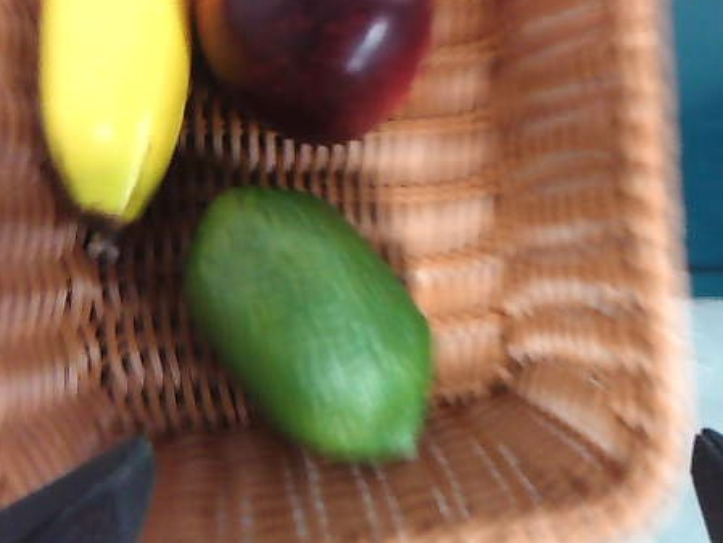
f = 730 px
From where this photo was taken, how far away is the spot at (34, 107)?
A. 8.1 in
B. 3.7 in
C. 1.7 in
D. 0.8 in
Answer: A. 8.1 in
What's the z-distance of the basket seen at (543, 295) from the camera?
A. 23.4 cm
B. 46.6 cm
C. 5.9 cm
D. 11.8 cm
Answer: A. 23.4 cm
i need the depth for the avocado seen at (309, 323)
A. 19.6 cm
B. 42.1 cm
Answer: A. 19.6 cm
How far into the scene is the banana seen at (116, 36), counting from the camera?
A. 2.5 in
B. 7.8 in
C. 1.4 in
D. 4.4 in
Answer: B. 7.8 in
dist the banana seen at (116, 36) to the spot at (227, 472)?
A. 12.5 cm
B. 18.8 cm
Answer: A. 12.5 cm
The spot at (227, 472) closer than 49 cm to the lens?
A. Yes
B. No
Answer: A. Yes
